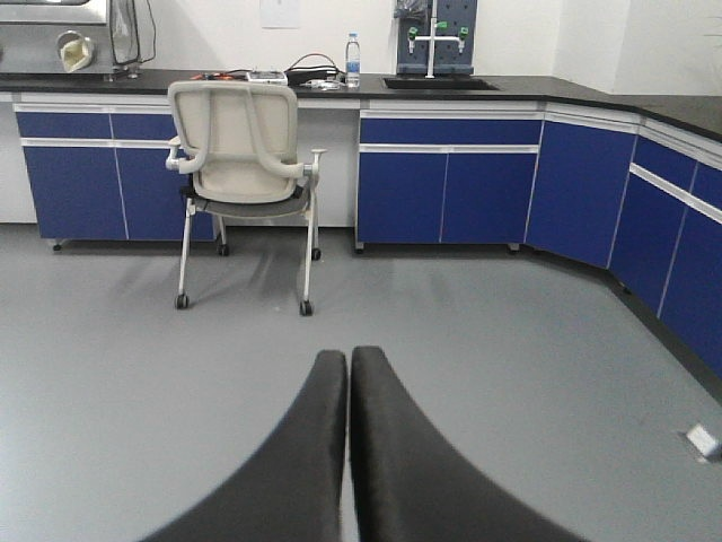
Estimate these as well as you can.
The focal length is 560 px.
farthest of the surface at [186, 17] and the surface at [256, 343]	the surface at [186, 17]
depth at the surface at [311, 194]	2.15 metres
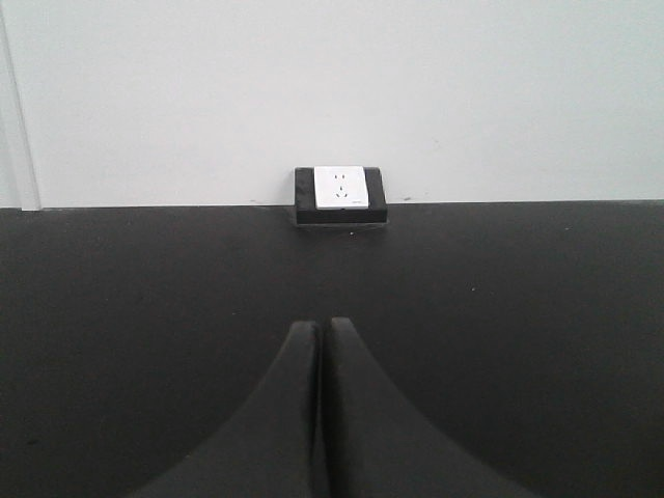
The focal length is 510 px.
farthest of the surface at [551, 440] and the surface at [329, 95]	the surface at [329, 95]
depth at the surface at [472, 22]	0.81 metres
